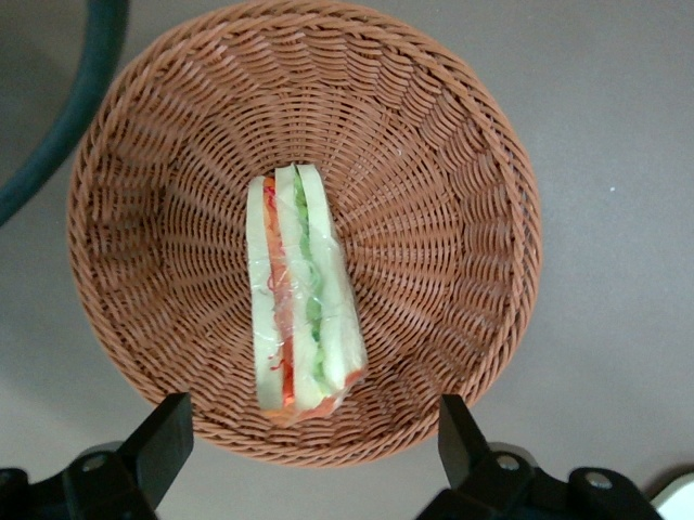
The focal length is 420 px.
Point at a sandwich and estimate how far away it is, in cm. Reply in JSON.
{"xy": [309, 351], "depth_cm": 20.3}
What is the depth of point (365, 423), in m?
0.293
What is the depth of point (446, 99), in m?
0.234
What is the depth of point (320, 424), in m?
0.301
